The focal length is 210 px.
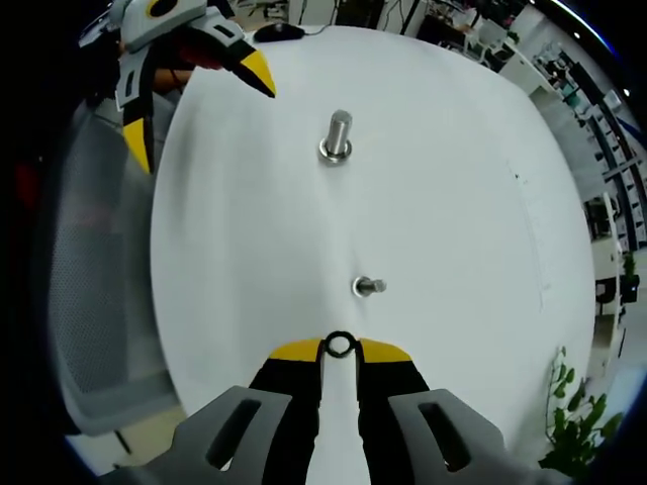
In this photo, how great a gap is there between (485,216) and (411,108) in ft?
0.647

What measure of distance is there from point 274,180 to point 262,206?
0.106 ft

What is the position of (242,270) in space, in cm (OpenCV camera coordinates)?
(-8.6, 2.2, 19.6)

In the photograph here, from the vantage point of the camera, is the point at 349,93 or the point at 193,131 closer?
the point at 193,131

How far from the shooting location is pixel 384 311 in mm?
204

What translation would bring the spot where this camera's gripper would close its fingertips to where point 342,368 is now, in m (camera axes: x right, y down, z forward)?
(0.007, 0.057, 0.063)

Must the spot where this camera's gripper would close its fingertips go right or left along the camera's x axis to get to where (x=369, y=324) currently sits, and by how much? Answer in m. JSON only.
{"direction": "right", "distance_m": 0.034}

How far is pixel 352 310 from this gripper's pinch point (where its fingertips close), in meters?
0.077

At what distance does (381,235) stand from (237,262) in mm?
148

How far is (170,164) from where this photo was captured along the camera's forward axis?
20.7 centimetres

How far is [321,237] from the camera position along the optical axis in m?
0.211

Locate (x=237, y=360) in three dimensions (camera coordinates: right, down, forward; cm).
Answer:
(-9.3, 11.2, 17.8)

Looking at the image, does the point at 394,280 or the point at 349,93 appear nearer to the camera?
the point at 394,280

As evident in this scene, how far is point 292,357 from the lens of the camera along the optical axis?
0.269 ft

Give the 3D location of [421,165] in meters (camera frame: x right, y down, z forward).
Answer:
(0.115, -0.106, 0.244)

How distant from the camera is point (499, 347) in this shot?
211 mm

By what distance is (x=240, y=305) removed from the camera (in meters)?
0.189

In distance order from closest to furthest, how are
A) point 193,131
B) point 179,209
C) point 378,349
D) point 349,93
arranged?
point 378,349
point 179,209
point 193,131
point 349,93

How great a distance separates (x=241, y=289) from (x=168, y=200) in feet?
0.476

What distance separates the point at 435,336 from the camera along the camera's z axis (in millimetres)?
204

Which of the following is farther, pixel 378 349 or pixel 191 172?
pixel 191 172

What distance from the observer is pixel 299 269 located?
0.202 metres

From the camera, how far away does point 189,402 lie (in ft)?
0.514

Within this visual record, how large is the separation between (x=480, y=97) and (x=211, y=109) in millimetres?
559

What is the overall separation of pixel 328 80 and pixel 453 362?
0.430 metres

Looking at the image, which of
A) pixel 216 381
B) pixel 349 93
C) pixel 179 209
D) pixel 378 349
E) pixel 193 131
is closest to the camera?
pixel 378 349

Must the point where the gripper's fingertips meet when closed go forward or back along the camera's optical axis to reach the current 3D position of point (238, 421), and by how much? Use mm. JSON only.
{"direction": "back", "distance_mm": 82}
